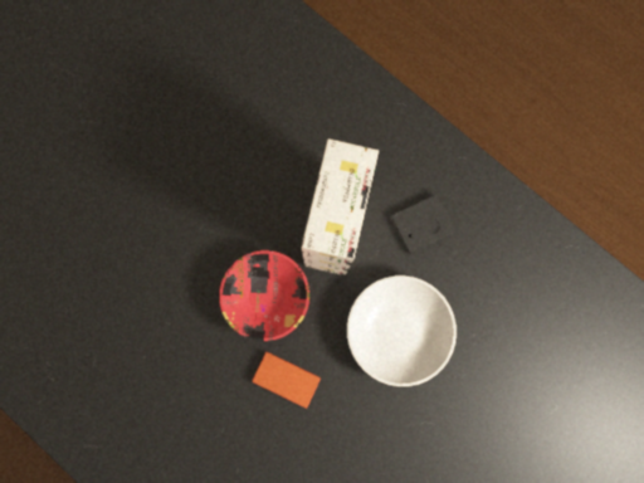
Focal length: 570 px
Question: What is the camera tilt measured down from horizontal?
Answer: roughly 81°

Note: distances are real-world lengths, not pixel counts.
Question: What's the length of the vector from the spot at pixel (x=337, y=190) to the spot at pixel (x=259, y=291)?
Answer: roughly 25.7 cm

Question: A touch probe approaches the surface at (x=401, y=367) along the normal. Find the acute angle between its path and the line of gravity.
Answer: roughly 39°

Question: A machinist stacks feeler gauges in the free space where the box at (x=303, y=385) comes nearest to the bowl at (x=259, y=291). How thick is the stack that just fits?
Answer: roughly 3.0 cm

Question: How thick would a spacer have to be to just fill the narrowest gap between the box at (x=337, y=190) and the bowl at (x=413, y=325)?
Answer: roughly 3.6 cm

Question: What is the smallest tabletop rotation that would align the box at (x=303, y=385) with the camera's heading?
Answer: roughly 68°

